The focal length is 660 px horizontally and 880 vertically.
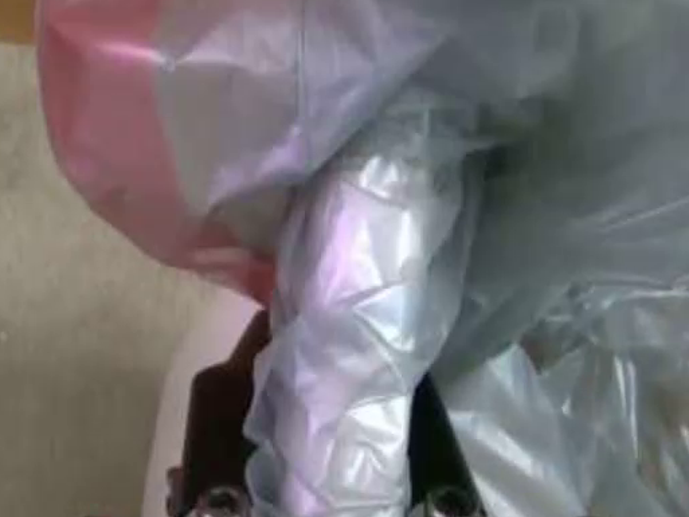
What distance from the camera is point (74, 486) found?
0.350 metres

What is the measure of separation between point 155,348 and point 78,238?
0.076m

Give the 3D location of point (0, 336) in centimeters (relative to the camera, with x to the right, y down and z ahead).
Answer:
(-20.6, 3.4, 36.7)

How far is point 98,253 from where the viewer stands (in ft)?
1.348

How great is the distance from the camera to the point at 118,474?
1.186ft

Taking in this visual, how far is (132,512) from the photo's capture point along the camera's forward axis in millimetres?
356

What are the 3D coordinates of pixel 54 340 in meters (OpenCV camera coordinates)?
(-0.176, 0.037, 0.378)

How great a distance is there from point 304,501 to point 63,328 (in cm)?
33.2

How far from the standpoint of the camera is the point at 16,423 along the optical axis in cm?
35.2

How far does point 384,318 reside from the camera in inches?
4.04

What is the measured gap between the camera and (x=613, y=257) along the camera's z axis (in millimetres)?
132

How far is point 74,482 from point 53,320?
8.0 centimetres

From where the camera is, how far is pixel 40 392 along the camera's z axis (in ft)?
1.192

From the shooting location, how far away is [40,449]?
1.152ft

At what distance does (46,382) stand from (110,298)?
0.057 m

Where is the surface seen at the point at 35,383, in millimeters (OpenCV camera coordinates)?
(-183, 55, 364)

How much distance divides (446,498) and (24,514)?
31.4cm
